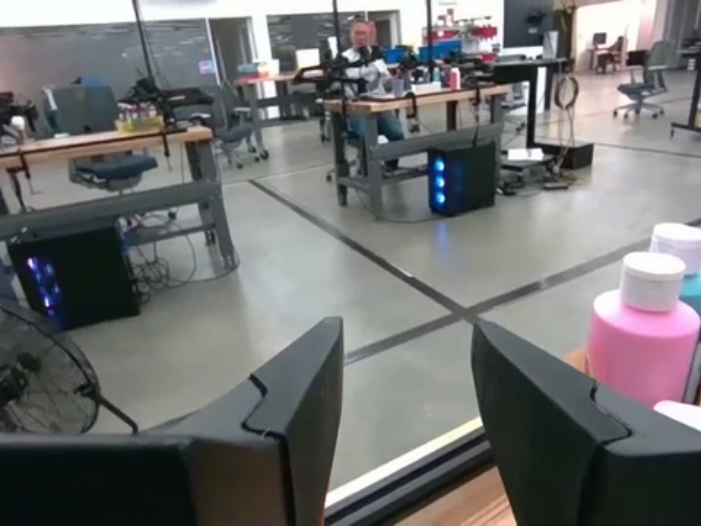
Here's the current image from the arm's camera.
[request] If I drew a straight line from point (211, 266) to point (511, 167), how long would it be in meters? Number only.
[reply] 2.37
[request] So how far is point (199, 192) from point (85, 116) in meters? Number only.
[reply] 0.94
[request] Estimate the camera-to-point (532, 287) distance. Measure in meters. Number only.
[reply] 2.29
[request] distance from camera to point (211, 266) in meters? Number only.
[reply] 2.99
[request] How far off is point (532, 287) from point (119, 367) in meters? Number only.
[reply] 1.93
